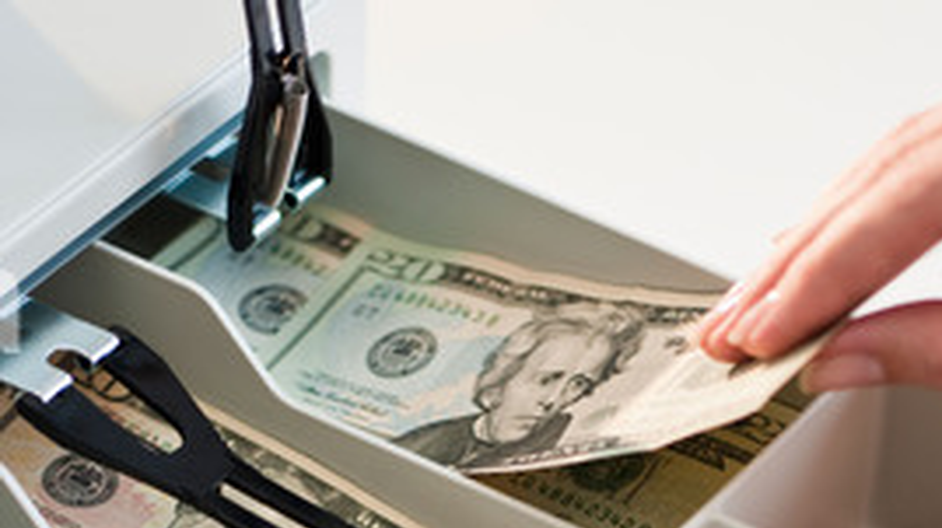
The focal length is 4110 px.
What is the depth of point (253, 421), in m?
0.897
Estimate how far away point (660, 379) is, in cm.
88.3
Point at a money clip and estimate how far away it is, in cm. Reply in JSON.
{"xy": [229, 473], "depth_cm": 86.7}
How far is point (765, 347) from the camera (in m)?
0.847
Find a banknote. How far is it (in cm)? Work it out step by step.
Position in the image: (481, 351)
Edge pixels: (180, 267), (761, 407)
Size in the image = sqrt((761 - 180)^2 + (407 - 267)^2) = 598 px
Real size: about 13.4 cm
Distance from the camera = focal length * real size / size in the image = 4110 * 13.4 / 598 = 92.1 cm
